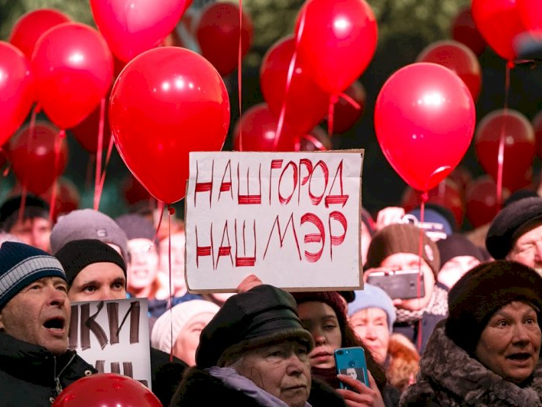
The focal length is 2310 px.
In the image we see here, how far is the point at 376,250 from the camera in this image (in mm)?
10902

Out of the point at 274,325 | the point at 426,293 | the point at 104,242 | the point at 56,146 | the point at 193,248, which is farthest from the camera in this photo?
the point at 56,146

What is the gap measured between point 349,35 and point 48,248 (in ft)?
7.02

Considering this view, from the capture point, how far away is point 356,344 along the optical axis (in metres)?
7.83

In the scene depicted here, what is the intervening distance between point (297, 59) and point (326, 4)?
1.15 meters

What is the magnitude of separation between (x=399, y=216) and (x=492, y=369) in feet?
20.4

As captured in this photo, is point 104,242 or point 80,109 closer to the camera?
point 104,242

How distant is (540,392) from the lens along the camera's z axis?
22.9 feet

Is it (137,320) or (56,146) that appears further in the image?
(56,146)

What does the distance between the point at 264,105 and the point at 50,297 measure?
8.31 meters

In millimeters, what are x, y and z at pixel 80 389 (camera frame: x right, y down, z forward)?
(-449, 439, 5452)

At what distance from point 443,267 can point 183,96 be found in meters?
3.65

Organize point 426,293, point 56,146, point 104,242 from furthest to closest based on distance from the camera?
1. point 56,146
2. point 426,293
3. point 104,242

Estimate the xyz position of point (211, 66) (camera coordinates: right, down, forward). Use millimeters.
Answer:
(-230, -527, 8916)

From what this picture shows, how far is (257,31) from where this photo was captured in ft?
70.4

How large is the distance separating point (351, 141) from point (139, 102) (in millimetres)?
12209

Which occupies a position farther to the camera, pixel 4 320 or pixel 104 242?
pixel 104 242

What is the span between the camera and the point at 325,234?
766cm

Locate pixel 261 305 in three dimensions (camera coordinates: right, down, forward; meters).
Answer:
(-0.02, 0.28, 6.23)

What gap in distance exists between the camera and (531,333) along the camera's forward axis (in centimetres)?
702

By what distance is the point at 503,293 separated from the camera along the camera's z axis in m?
7.02

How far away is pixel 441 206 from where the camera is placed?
15389 millimetres

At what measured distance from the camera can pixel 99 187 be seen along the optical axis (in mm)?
15150
